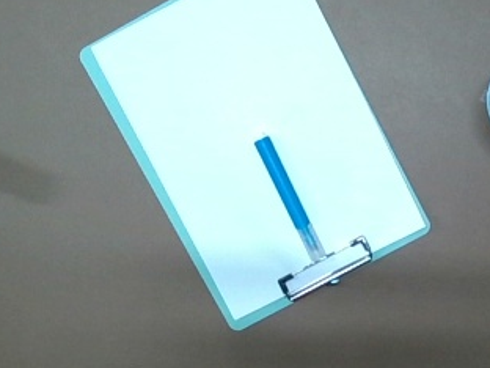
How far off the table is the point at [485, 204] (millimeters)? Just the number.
0

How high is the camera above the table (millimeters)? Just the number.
589

